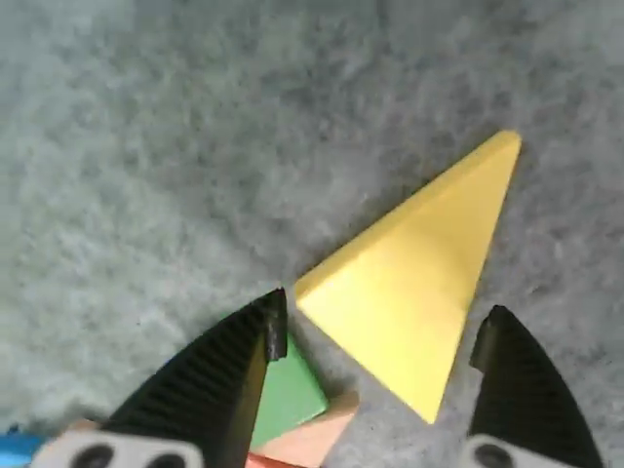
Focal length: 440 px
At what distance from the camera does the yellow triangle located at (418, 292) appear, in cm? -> 11.7 cm
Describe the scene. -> A yellow triangular piece lies on a mottled grey surface between two dark gripper fingers. Near the left finger are a green block and a tan piece, with bits of red and blue at the lower left edge. The rest of the surface in view is clear.
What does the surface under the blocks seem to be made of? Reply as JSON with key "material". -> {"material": "stone or concrete, or a lookalike"}
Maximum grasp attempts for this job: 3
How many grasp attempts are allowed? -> 3 attempts
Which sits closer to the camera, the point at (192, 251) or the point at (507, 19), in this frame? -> The point at (507, 19)
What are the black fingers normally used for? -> Gripping and picking up objects
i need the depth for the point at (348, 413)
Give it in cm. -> 14.3 cm
